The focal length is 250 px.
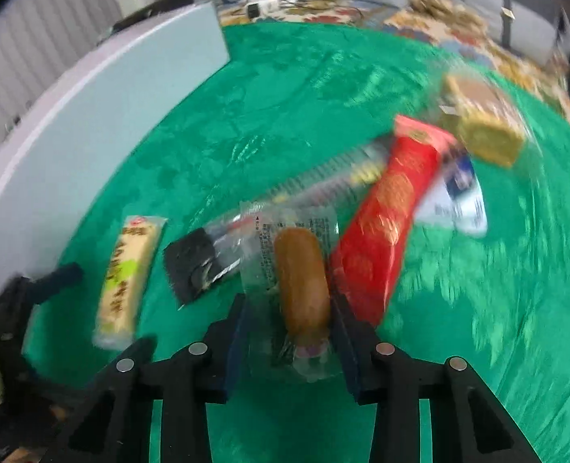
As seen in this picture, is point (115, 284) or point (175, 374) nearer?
point (175, 374)

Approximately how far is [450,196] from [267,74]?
0.743 ft

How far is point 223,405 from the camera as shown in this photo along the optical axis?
0.11 m

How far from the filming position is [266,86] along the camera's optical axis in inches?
9.01

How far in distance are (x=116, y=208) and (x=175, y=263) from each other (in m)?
0.10

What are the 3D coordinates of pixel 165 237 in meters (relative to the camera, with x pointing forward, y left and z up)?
(0.159, 0.082, -0.004)

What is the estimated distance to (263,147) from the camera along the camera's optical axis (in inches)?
7.25

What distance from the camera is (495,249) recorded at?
12.0 centimetres

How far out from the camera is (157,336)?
12.7 cm

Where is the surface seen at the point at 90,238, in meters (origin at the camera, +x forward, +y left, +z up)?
(0.173, 0.171, -0.005)

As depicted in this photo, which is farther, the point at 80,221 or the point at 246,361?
the point at 80,221

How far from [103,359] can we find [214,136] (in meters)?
0.20

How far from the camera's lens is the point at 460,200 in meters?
0.12

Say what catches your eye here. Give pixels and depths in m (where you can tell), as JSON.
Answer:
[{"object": "clear-wrapped sausage", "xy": [302, 277]}, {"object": "red pack", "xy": [389, 220], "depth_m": 0.117}, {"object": "wrapped cake", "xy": [482, 131], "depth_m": 0.135}, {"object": "black-and-clear pack", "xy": [211, 260]}, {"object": "white-blue sachet", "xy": [460, 196], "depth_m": 0.119}]

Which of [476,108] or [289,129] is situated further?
[289,129]

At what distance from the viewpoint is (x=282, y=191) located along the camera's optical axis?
5.77 inches

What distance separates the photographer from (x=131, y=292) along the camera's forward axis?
0.13 meters

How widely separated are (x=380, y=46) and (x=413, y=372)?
1.212 feet
